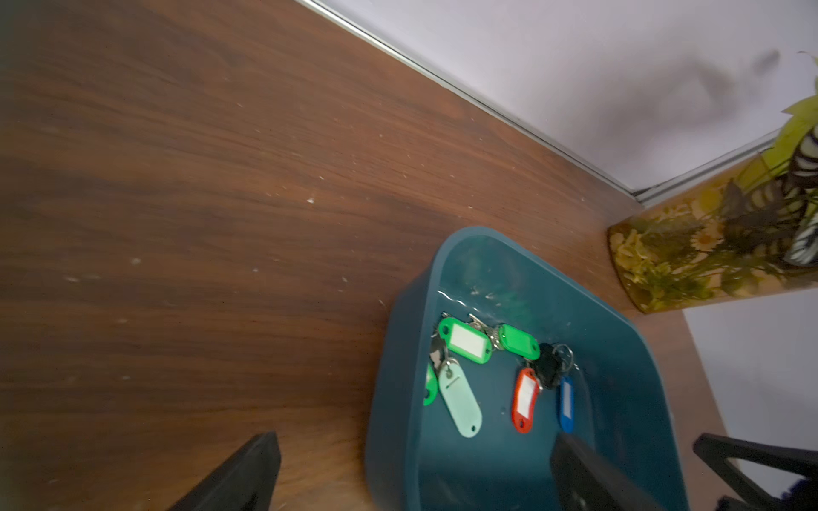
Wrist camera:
so where's the green-tagged key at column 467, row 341 relative to the camera? x, y, z please, in inches, axes x right, y down, z forward.

1.7, 1.8, 8.5

